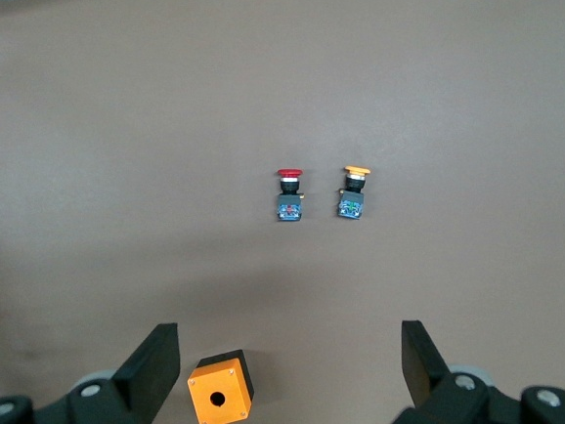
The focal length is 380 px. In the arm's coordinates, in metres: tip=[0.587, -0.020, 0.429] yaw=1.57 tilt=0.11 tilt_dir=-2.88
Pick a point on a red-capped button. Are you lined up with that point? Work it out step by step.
Red-capped button: pixel (285, 172)
Where the gripper would land: (313, 225)
Gap right in the picture ~ -0.040 m
Gap up in the picture ~ 0.082 m
Picture right, in the arm's axes = (cos(yaw), sin(yaw)) = (cos(1.57), sin(1.57)) = (0.001, 1.000)
Picture up, in the arm's axes = (-sin(yaw), cos(yaw)) = (-1.000, 0.001)
Move = gap right * picture right + gap up * picture up = -0.040 * (0.001, 1.000) + 0.082 * (-1.000, 0.001) = (-0.082, -0.040) m
Target = tip + move = (0.587, -0.020) + (-0.082, -0.040) = (0.505, -0.060) m
Distance to move = sqrt((-0.082)**2 + (-0.040)**2) = 0.091 m
Lined up (within 0.02 m)? 0.091 >= 0.02, so no
